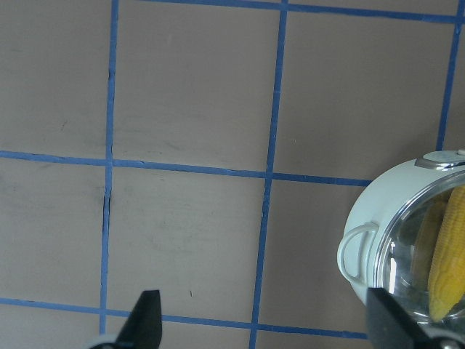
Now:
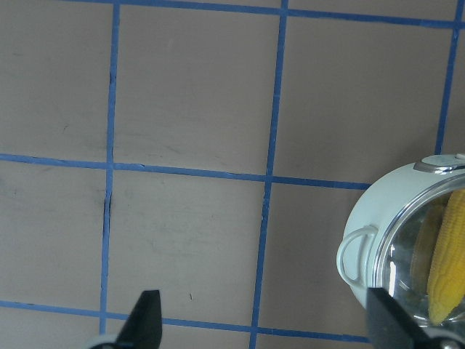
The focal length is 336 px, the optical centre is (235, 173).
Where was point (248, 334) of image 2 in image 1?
[248, 330]
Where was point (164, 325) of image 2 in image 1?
[165, 322]
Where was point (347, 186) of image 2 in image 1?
[348, 182]
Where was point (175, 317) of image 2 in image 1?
[176, 314]
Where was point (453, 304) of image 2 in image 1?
[454, 300]
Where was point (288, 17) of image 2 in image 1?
[288, 12]
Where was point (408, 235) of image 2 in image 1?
[409, 232]
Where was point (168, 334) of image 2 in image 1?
[169, 332]
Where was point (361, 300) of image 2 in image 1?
[361, 297]
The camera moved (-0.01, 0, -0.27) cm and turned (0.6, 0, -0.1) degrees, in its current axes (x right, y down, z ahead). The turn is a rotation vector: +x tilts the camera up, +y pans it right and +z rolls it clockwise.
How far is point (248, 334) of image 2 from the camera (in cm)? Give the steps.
Match in image 1: (248, 330)
Lens distortion: small
Without the rotation = (248, 330) rotated by (-0.6, 0, 0.1) degrees = (248, 334)
Parallax in x = 248 - 248 = 0 px, too small to triangulate
Depth by eye ≈ 52.7 cm
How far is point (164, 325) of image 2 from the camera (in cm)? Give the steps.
Match in image 1: (165, 322)
Lens distortion: small
Without the rotation = (165, 322) rotated by (-0.6, 0, 0.1) degrees = (164, 326)
Parallax in y = 326 - 325 = 1 px, too small to triangulate
Depth by eye ≈ 53.2 cm
